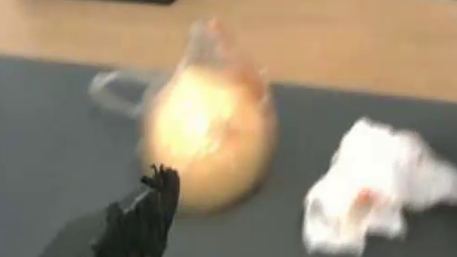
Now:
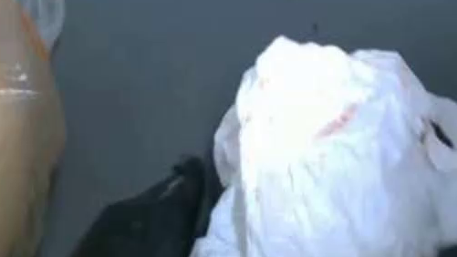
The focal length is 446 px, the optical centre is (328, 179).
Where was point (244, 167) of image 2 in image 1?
[341, 157]
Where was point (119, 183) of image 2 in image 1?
[293, 172]
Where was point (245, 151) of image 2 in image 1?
[342, 153]
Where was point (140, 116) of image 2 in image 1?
[302, 154]
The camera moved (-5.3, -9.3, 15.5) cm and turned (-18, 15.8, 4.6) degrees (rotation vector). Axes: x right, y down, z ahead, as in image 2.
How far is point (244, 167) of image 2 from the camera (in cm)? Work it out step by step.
Match in image 1: (341, 157)
Lens distortion: small, but non-square pixels can throw off triangulation
Estimated depth ≈ 10.8 cm
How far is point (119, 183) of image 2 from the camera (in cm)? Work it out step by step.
Match in image 1: (293, 172)
Lens distortion: small
With the camera's turn undone = (293, 172) rotated by (18, -15.8, -4.6) degrees = (150, 29)
Disparity in y = 29 - 183 = -154 px
Pixels from centre = 29 - 179 = -150 px
Depth = (focal length * move down - pixels from centre * move ahead) / disparity = (446 * (-9.3) - (-150) * 15.5) / (-154) = (-4147.8 - (-2325)) / (-154) = -1822.8 / (-154) = 11.8 cm
